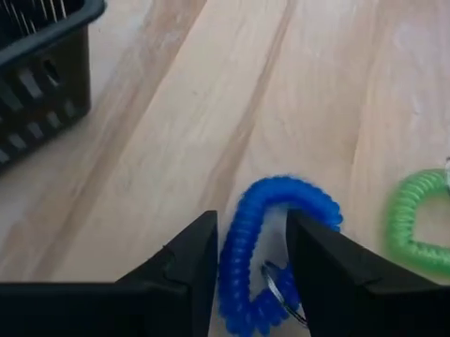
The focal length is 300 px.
Input: Held up as a printed transparency and seen from its printed side, which side of the blue spring keychain seen at <271, 245> would the green spring keychain seen at <449, 223> be on, right or left?
Output: Right
Input: Is the green spring keychain seen at <449, 223>'s pixel x-coordinate less than half the image width?
Output: No
